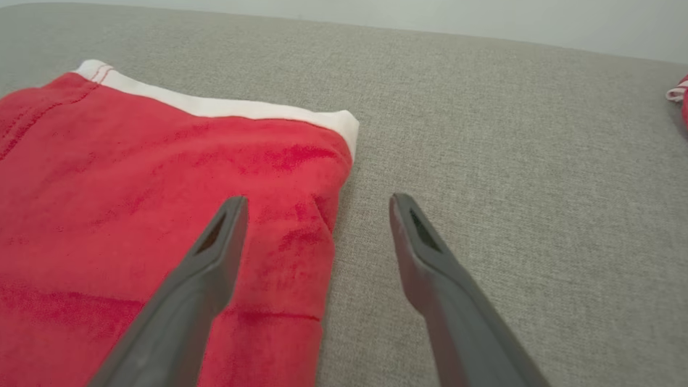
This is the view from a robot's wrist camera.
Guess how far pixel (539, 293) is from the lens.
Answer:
15.4 cm
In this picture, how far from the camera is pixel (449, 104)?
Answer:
23.2 cm
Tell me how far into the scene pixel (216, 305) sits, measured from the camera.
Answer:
8.2 cm
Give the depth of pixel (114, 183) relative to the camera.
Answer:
12.9 cm
